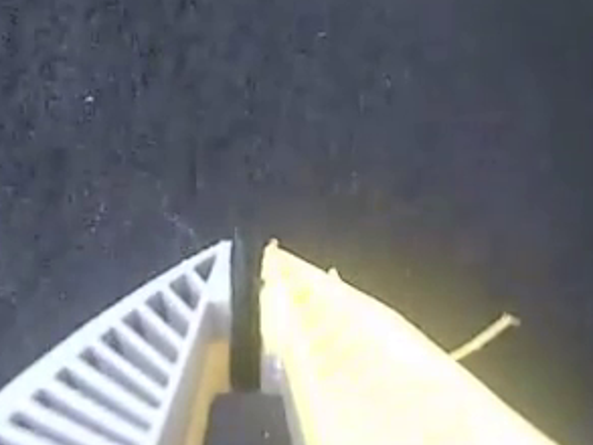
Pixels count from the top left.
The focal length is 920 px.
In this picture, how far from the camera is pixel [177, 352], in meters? 0.107
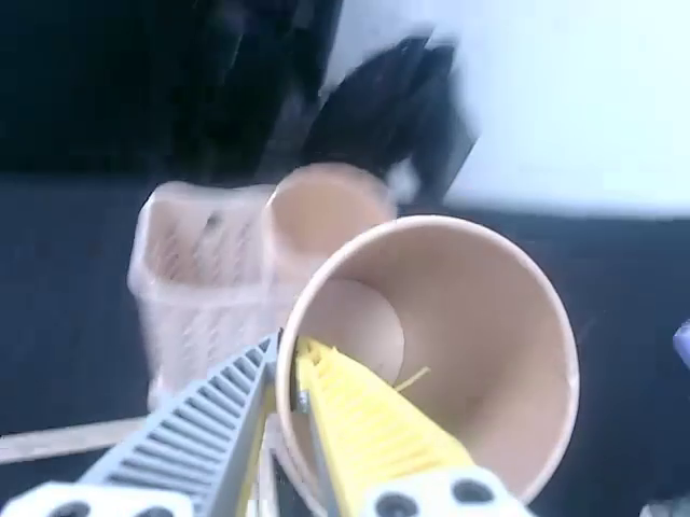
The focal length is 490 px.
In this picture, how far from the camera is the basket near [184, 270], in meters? 0.339
